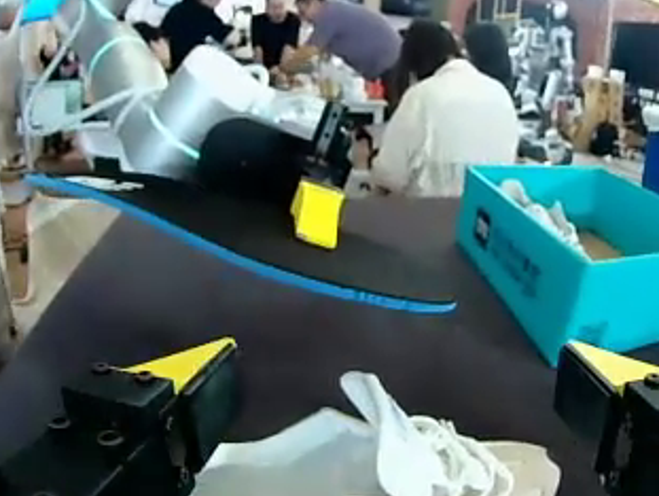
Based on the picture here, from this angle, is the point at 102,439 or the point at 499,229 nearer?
the point at 102,439

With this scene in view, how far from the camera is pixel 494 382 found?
447 millimetres

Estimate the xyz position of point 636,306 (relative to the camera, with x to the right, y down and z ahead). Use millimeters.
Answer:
(350, 80, 428)

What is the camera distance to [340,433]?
0.908 feet

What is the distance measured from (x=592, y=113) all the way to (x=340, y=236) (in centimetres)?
560.5

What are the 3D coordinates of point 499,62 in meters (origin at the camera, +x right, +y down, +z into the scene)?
(0.672, -0.741, 1.589)

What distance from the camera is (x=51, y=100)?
2234mm

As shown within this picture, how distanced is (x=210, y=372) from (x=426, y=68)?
1330 millimetres

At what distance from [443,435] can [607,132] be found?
5.444m

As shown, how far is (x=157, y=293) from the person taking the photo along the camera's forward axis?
1.978 feet

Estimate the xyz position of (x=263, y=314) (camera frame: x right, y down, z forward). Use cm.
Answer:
(-8.6, 8.7, 57.2)

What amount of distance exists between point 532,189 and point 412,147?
0.526m

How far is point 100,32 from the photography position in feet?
1.726

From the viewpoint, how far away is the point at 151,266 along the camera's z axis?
2.206 feet

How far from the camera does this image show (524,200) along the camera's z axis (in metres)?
0.649

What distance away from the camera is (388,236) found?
2.592ft

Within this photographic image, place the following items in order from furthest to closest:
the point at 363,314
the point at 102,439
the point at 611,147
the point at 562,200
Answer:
1. the point at 611,147
2. the point at 562,200
3. the point at 363,314
4. the point at 102,439

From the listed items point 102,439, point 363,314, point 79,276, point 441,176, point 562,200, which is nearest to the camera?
point 102,439

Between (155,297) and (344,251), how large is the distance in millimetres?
438

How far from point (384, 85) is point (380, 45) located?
0.288m

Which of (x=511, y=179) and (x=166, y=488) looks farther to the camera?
(x=511, y=179)

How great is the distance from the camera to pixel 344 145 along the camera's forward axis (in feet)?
1.009
